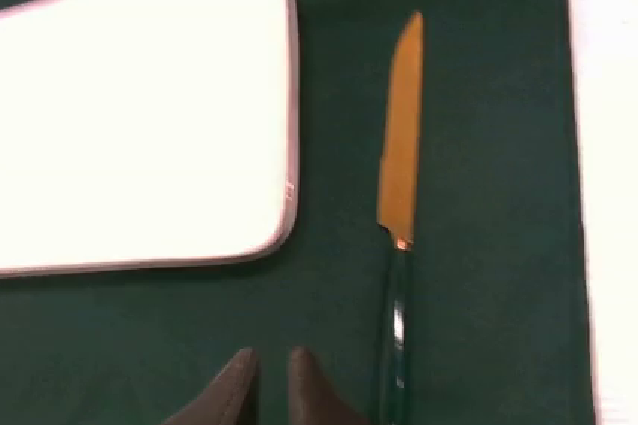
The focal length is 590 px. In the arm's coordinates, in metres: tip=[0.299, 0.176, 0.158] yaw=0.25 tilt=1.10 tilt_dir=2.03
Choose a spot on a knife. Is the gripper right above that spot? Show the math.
Knife: pixel (401, 222)
Going straight down, the gripper lands at: (387, 375)
Error right in the image ≈ 0.010 m
Error up in the image ≈ 0.068 m
Image right, in the arm's axes = (cos(yaw), sin(yaw)) = (cos(0.25), sin(0.25)) = (0.969, 0.247)
Image up, in the arm's axes = (-sin(yaw), cos(yaw)) = (-0.247, 0.969)
Move = error right * image right + error up * image up = 0.010 * (0.969, 0.247) + 0.068 * (-0.247, 0.969) = (-0.007, 0.068) m
Goal = tip + move = (0.299, 0.176) + (-0.007, 0.068) = (0.292, 0.244) m
Length of the move = sqrt((-0.007)^2 + 0.068^2) = 0.068 m
Lined up (within 0.02 m)? 0.068 >= 0.02, so no
